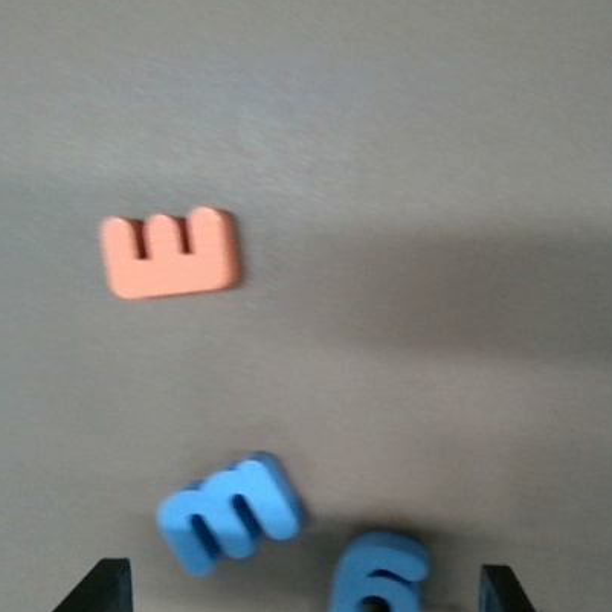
1. Exercise: find the lateral displacement from the fingertips to the m-shaped letter @ (226, 510).
[1] right: 2cm
[2] left: 2cm
[2] left: 2cm
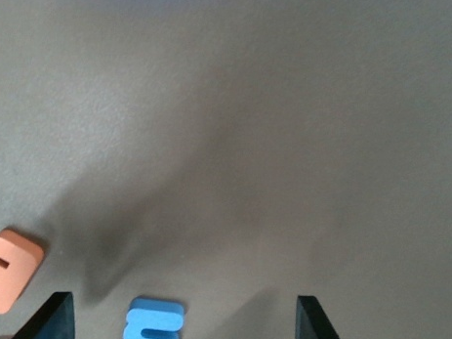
2. Exercise: find the lateral displacement from the fingertips to the orange letter @ (2, 269).
[1] left: 7cm
[2] right: 7cm
[1] left: 7cm
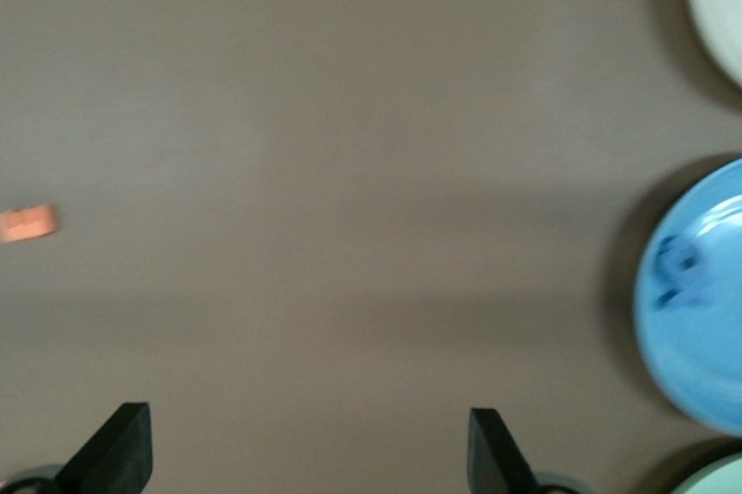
3. Exercise: find the lateral displacement from the fingertips to the orange letter @ (28, 223).
[1] left: 21cm
[2] right: 21cm
[1] left: 21cm
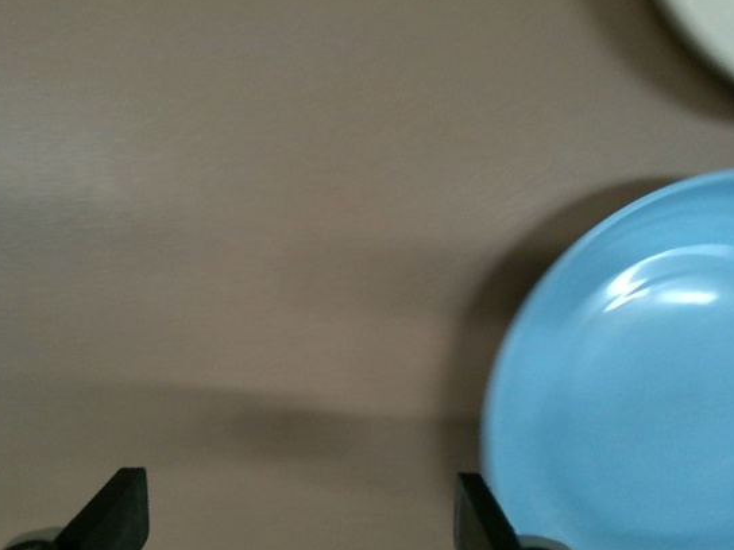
4. Exercise: find the lateral displacement from the fingertips to the blue plate @ (634, 402).
[1] left: 14cm
[2] right: 14cm
[2] right: 14cm
